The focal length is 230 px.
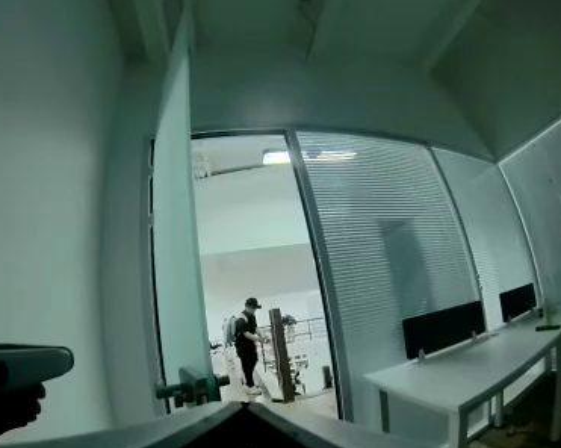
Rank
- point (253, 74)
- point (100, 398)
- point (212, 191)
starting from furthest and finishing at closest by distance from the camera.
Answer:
1. point (212, 191)
2. point (253, 74)
3. point (100, 398)

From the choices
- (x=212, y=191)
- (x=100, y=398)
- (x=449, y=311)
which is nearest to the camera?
(x=100, y=398)

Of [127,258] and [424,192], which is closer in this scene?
[127,258]

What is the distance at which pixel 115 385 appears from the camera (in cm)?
73.7

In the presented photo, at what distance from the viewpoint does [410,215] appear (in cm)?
152.8

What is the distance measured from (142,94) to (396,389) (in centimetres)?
238.5

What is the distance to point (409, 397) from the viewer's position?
0.678 metres

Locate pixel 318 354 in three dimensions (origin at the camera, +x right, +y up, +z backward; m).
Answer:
(0.571, -1.772, -2.800)

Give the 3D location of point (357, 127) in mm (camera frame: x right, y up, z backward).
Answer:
(579, 733, -1724)

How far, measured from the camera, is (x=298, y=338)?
9.424ft

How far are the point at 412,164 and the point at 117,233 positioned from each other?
208.2 cm

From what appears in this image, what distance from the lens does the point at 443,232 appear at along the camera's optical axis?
1551mm

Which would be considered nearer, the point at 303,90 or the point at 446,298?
the point at 446,298

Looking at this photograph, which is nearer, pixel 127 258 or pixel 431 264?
pixel 127 258

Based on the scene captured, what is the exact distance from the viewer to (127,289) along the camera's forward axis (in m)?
0.950

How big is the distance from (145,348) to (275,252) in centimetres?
252.0

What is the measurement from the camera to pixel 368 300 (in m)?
1.213

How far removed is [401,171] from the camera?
5.495ft

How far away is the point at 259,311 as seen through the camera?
292.5 cm

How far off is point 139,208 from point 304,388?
294.2cm

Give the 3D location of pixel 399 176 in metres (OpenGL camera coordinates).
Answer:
(0.870, 0.373, -1.651)

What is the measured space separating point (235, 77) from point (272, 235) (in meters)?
1.986

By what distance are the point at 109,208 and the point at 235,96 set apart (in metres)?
1.154
